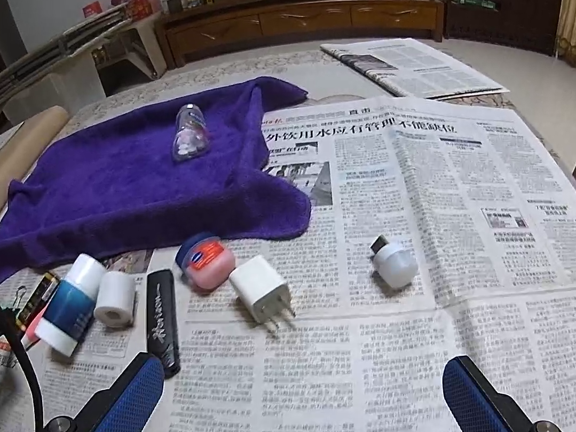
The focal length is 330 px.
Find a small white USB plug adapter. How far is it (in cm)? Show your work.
Position in the image: (266, 295)
Edge pixels: (244, 263), (279, 313)
Apparent size = sqrt((279 - 244)**2 + (313 - 263)**2) = 61 px
Real size ~ 3.8 cm
Distance from the camera = focal length * real size / apparent size = 330 * 3.8 / 61 = 20.6 cm
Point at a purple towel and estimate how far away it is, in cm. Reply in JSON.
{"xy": [105, 191], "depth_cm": 31.4}
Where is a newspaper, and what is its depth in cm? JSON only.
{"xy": [405, 65], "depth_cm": 42.7}
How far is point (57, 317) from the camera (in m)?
0.19
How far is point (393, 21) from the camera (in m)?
1.61
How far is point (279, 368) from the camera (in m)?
0.19
